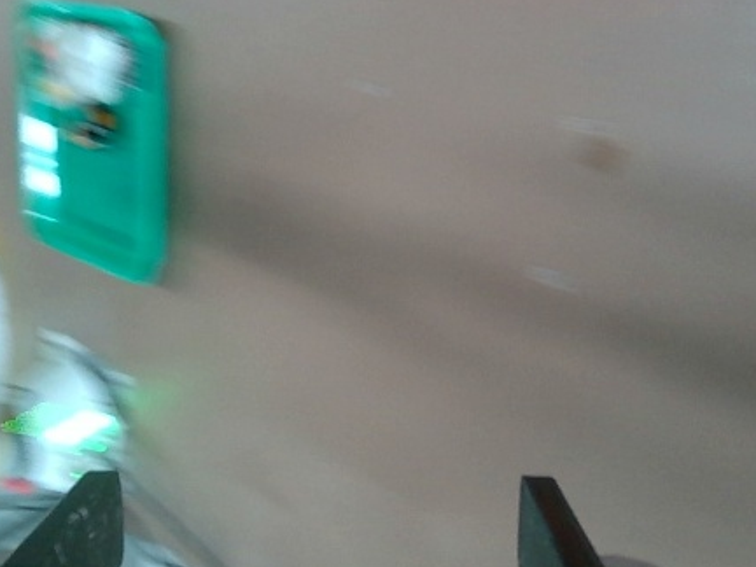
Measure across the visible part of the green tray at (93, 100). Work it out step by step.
True size ≈ 32.5 cm
Opposite edges: (92, 6), (92, 263)
Size in pixels = 263 - 6 = 257 px
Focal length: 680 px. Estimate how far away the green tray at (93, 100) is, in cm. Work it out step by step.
Distance = focal length × true size / size in pixels = 680 × 32.5 / 257 = 86.0 cm
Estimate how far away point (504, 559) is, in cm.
66.5
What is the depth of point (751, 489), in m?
0.520
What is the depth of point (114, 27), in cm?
78.4
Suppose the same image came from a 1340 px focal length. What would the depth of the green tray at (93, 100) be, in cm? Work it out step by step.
Distance = focal length × true size / size in pixels = 1340 × 32.5 / 257 = 169.5 cm
